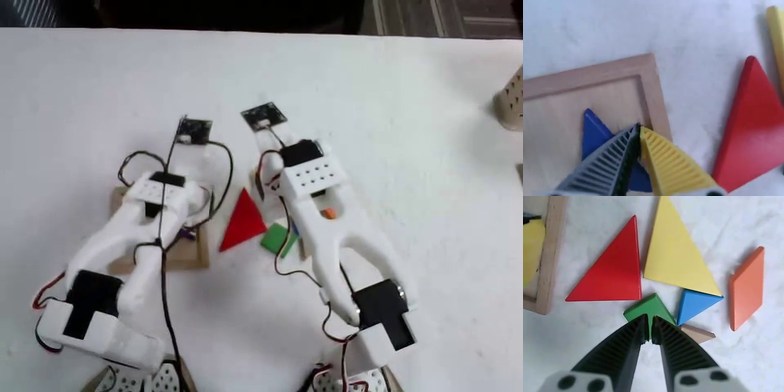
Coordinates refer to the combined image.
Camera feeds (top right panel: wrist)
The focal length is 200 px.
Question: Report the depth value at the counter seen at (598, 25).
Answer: 11.2 centimetres

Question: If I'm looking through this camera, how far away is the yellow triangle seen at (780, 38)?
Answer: 10.9 centimetres

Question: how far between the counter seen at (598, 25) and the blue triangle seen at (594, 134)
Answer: 6.2 centimetres

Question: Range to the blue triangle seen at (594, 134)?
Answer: 11.8 centimetres

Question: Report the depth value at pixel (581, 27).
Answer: 11.2 centimetres

